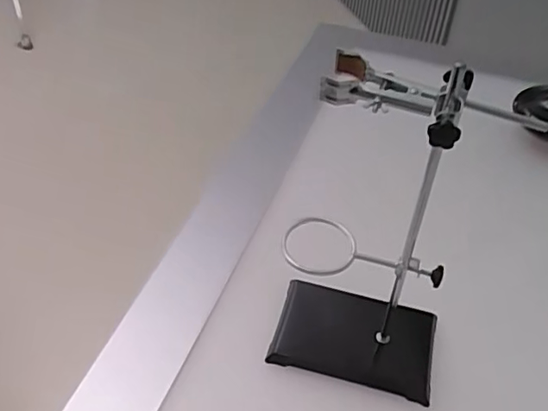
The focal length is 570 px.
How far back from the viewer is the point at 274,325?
719 mm

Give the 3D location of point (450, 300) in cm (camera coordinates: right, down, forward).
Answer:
(23.4, 12.5, 76.1)

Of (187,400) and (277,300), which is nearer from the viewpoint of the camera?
(187,400)

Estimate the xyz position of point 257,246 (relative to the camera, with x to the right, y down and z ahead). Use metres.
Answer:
(-0.023, 0.057, 0.804)

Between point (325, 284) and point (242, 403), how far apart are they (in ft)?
0.597

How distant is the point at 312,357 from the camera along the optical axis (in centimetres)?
71.2

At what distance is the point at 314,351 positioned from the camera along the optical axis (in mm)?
715

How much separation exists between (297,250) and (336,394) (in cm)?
17.3

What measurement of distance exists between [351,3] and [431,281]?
2.868 feet

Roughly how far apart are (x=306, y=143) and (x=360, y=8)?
21.98 inches

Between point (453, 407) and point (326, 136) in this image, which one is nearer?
point (453, 407)

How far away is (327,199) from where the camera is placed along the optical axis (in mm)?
864

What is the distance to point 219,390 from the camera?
674mm

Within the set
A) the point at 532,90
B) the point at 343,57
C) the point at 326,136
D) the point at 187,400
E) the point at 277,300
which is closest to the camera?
the point at 343,57

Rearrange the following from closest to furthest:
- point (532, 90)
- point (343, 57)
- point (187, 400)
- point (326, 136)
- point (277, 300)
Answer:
point (343, 57), point (187, 400), point (277, 300), point (326, 136), point (532, 90)

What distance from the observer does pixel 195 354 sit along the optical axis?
69.6 centimetres

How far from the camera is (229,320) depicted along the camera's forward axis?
2.379 ft

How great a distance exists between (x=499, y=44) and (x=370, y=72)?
38.08 inches

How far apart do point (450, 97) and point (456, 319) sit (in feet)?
1.320

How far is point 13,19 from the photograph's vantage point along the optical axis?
2576 mm

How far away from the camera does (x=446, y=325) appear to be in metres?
0.742

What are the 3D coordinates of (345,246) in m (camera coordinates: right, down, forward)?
(0.082, 0.047, 0.654)

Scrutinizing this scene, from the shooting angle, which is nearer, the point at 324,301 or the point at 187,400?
the point at 187,400
